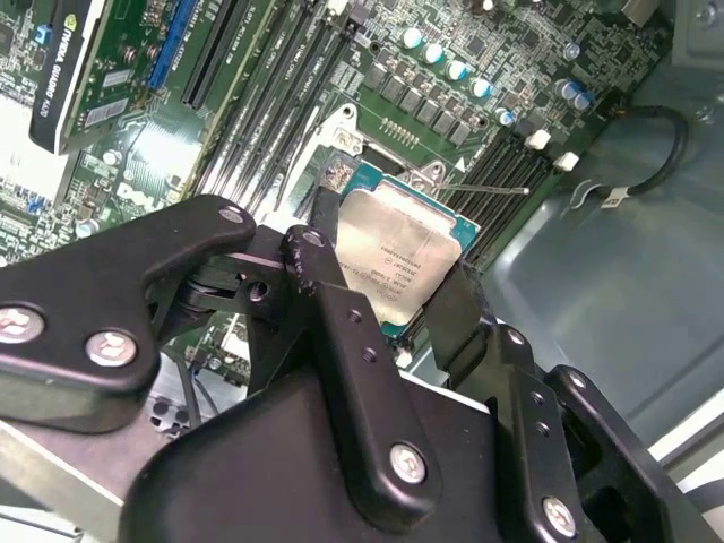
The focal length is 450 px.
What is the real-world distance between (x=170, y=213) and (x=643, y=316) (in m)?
0.173

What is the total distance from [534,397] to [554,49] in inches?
7.58

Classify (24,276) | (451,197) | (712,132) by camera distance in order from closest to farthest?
(24,276)
(712,132)
(451,197)

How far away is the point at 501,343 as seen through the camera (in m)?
0.113

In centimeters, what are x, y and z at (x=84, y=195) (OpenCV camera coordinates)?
(-15.0, -4.0, 24.0)

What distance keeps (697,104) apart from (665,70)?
42 millimetres

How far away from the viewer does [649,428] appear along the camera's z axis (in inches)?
5.77

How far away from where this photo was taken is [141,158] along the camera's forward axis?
0.767 feet

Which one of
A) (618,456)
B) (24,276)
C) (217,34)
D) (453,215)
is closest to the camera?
(24,276)

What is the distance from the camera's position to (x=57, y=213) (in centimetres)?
24.5

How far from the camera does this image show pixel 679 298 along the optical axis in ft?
0.537

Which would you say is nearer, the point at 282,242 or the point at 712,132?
the point at 282,242

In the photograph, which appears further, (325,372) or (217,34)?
(217,34)

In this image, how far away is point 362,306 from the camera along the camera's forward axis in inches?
3.52

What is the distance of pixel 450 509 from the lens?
0.066 metres

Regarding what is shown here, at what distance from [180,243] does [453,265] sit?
91mm

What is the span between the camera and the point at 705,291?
0.156 metres

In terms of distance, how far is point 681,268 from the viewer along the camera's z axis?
0.168 m

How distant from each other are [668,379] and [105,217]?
10.80 inches

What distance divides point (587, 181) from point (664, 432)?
0.139 meters

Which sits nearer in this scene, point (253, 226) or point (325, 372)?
point (325, 372)

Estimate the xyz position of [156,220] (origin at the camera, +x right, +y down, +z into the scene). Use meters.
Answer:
(-0.040, -0.010, 0.088)

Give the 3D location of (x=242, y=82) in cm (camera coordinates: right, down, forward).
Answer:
(-5.7, -9.1, 21.7)
